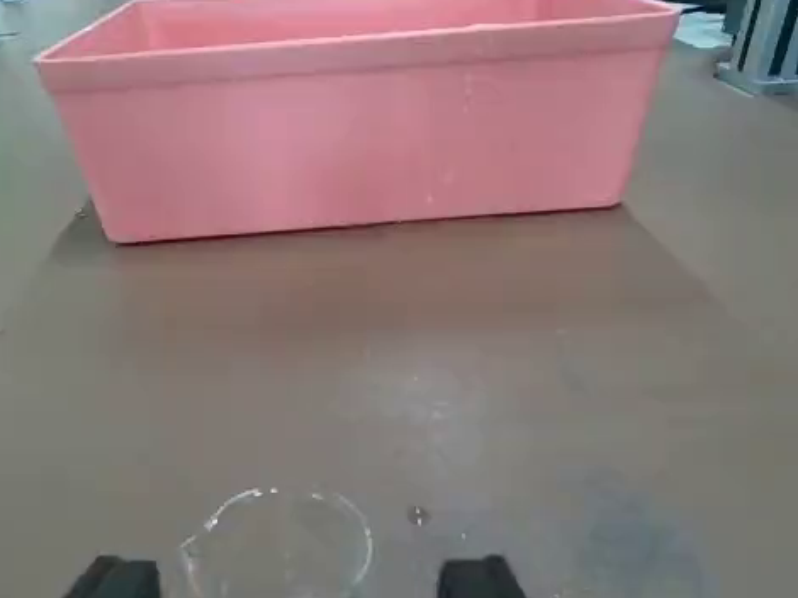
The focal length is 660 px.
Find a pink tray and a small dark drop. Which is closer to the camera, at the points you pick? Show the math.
Pink tray: at (357, 138), depth ≈ 34.3 cm
Small dark drop: at (416, 515), depth ≈ 20.5 cm
Depths: 20.5 < 34.3
Closer to the camera: small dark drop
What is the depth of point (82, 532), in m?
0.207
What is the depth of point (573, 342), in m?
0.274
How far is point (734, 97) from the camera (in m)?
0.551
